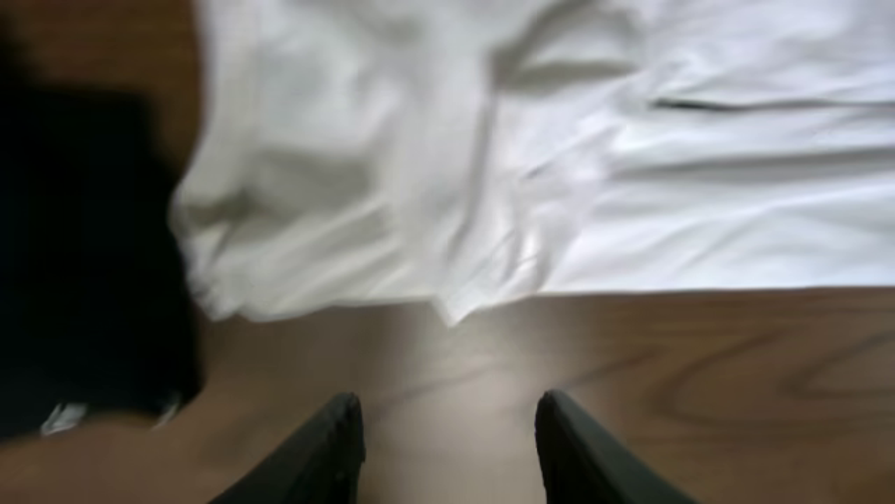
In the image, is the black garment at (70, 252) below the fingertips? no
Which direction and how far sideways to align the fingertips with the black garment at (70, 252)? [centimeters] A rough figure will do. 18 cm left
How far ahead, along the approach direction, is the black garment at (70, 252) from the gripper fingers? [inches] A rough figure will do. about 5 in
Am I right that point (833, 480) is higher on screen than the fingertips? no
